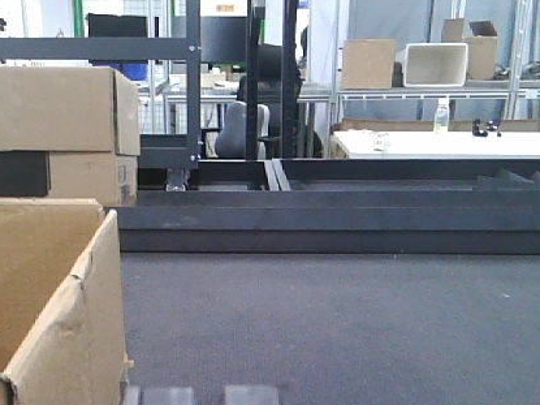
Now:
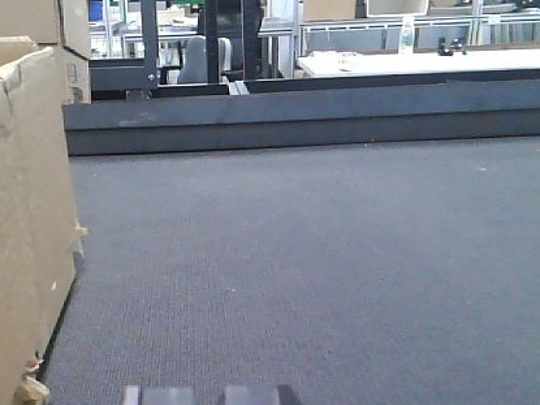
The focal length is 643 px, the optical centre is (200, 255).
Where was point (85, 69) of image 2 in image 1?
[133, 164]
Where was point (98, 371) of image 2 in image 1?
out of view
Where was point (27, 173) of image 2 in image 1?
[92, 345]
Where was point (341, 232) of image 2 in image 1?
[367, 366]
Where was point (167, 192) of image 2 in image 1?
[205, 303]
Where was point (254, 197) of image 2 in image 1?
[286, 315]
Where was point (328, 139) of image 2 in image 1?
[359, 249]
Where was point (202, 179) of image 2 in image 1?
[238, 289]
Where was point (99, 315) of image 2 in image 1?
out of view
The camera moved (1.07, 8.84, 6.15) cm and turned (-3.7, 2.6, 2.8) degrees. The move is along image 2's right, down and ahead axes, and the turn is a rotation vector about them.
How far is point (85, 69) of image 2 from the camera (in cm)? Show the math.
Same point in image 1: (133, 164)
Lens distortion: small
Without the rotation = (133, 164) rotated by (3.7, -2.6, -2.8) degrees = (97, 125)
Disparity in y = 125 - 69 = 56 px
Pixels from centre = 125 - 255 = -130 px
Depth = (focal length × move down - pixels from centre × move ahead) / disparity = (643 × 8.84 - (-130) × 6.15) / 56 = (5684.12 - (-799.5)) / 56 = 6483.62 / 56 = 115.8 cm
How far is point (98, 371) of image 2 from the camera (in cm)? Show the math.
Same point in image 1: out of view, so can't triangulate
Estimated depth ≈ 42.9 cm
